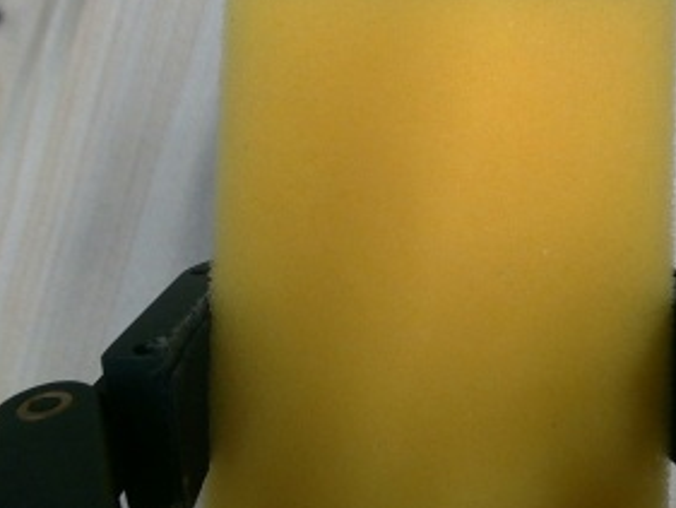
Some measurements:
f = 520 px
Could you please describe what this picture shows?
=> A close-up of a yellow, foam-like block held between the dark jaws of a gripper, with a pale, streaked surface behind it.
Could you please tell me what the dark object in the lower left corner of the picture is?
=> It appears to be one of the gripper's black jaws.
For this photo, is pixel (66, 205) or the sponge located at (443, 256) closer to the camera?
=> The sponge located at (443, 256)
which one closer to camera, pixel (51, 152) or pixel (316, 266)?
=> Pixel (316, 266)
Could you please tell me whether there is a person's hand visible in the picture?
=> No, there is no person's hand visible in the picture.
